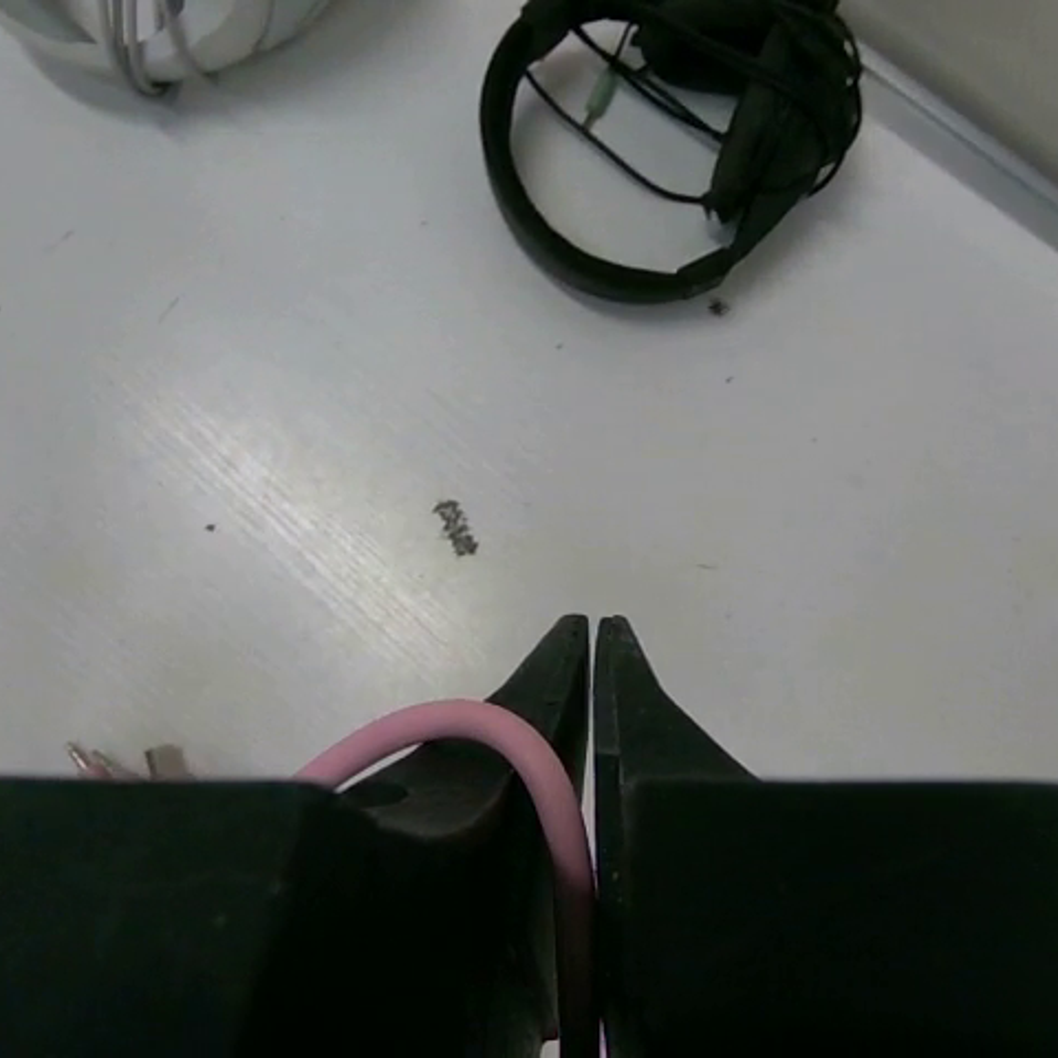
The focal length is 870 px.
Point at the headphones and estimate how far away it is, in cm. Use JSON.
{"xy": [785, 56], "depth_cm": 38.1}
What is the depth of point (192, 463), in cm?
39.4
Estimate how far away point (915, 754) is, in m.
0.39
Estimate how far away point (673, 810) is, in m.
0.03
